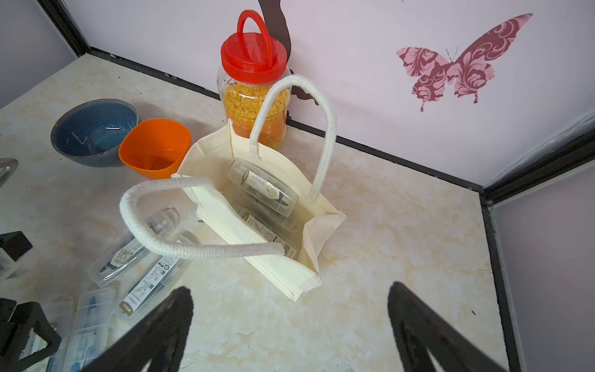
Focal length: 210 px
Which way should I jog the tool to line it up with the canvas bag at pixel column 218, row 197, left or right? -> left
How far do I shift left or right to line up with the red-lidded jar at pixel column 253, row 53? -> left by 0.063 meters
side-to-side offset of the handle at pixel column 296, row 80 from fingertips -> right by 0.004 meters
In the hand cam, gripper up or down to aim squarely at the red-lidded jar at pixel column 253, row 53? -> up
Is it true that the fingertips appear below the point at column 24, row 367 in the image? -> no
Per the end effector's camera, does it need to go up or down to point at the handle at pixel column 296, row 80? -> up
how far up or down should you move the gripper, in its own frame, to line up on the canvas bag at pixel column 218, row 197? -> down by 0.048 meters
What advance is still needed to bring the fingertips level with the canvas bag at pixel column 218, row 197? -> approx. 0.163 meters
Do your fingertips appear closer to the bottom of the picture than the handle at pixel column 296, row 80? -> yes
